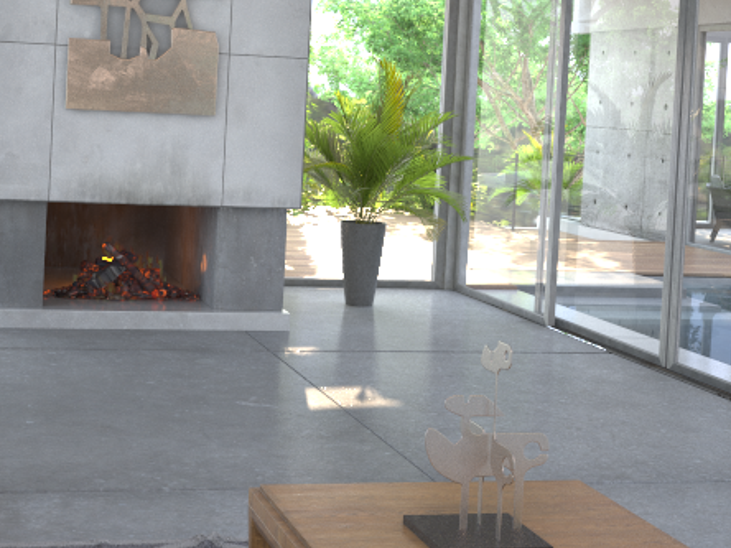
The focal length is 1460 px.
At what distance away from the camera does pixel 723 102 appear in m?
8.07

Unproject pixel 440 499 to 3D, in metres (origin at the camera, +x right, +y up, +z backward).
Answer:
(0.21, -0.63, -4.22)

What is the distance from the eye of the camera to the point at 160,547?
4735mm

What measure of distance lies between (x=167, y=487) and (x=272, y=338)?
3479 mm

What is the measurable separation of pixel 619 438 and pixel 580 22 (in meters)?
3.86

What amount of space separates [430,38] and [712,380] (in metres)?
4.33

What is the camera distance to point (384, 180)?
10.3m

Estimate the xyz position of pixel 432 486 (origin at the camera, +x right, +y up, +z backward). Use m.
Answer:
(0.19, -0.62, -4.36)

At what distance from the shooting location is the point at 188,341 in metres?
8.62

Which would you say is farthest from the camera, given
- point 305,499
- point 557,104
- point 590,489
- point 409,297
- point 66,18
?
point 409,297

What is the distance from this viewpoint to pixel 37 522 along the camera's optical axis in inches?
194

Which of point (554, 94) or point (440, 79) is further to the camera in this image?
point (440, 79)

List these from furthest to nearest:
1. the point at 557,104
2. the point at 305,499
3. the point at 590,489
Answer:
the point at 557,104, the point at 590,489, the point at 305,499

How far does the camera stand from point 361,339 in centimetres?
905

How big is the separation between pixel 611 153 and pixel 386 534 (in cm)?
586

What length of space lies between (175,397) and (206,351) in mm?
1298

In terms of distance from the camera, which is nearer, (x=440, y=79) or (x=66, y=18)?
(x=66, y=18)

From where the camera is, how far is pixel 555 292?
1001 centimetres

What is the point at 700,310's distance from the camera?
27.3ft

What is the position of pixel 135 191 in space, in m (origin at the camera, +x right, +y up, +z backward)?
(-1.40, 0.50, -8.82)

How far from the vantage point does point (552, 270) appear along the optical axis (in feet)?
32.8

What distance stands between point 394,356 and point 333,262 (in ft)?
9.97
